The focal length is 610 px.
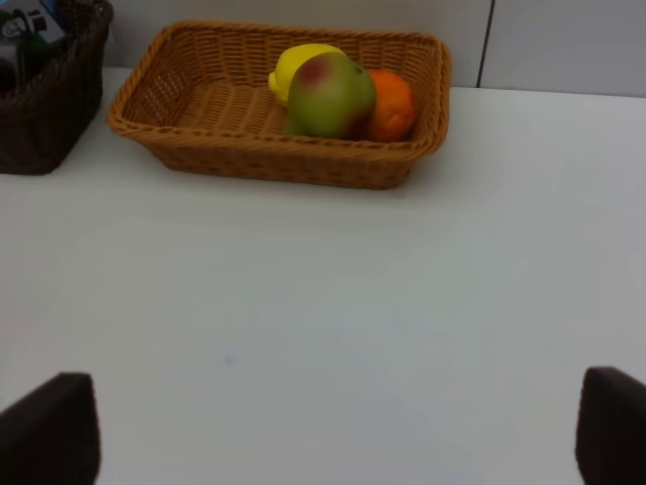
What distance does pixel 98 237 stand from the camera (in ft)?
1.759

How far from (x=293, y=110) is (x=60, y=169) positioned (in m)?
0.235

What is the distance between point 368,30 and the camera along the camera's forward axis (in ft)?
2.142

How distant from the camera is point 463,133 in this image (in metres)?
0.630

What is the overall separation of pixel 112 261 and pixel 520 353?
1.094 ft

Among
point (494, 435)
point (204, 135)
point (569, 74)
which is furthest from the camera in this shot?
point (569, 74)

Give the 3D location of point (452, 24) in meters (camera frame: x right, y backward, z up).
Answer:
(0.131, -0.637, 0.225)

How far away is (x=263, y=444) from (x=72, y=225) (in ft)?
0.901

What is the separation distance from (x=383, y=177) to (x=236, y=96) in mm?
213

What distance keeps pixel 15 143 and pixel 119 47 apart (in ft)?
0.688

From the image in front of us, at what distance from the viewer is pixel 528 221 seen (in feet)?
1.781

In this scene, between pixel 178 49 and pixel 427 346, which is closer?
pixel 427 346

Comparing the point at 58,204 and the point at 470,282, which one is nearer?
the point at 470,282

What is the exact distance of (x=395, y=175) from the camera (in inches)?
21.61

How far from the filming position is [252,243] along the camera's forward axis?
530 mm

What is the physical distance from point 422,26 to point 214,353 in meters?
0.403

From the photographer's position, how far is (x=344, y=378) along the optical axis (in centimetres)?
43.8

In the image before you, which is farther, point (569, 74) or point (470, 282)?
point (569, 74)

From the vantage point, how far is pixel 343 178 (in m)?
0.563

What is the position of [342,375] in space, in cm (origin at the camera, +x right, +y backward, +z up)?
(1.2, -44.0, -9.4)

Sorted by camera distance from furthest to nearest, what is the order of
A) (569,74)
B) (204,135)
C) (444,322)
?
(569,74), (204,135), (444,322)

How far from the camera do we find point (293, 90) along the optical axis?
558 millimetres

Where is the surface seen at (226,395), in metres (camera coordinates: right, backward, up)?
(-0.069, -0.430, -0.106)
